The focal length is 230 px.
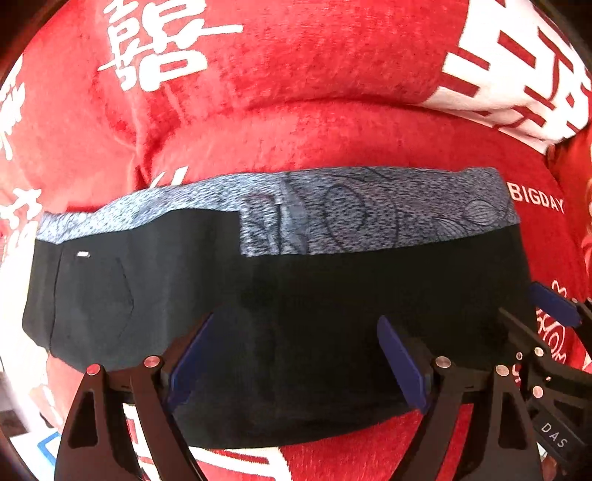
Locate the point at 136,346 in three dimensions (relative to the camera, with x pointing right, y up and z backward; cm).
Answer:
(-13.8, -8.1, -14.8)

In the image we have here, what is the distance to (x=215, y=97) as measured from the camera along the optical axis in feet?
0.602

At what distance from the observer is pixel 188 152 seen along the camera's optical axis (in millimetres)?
234

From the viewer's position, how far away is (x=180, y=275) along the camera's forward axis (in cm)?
15.7

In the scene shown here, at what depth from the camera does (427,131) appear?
8.61 inches

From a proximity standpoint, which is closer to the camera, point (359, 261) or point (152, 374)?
point (152, 374)

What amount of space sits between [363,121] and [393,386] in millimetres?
257

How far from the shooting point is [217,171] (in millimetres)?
221

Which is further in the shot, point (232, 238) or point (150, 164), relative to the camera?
point (150, 164)

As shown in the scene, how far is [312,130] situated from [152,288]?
21.9cm

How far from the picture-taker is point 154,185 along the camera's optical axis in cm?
24.0

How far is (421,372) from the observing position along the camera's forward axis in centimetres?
6.4

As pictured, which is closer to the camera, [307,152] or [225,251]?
[225,251]

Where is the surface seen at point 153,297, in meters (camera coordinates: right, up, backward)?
(-0.118, -0.038, -0.159)

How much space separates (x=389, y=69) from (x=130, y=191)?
1.103 ft

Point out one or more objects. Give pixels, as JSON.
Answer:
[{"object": "pants", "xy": [296, 296]}, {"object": "blue-grey leaf-patterned strip", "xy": [370, 211]}]

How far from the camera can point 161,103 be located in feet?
0.562
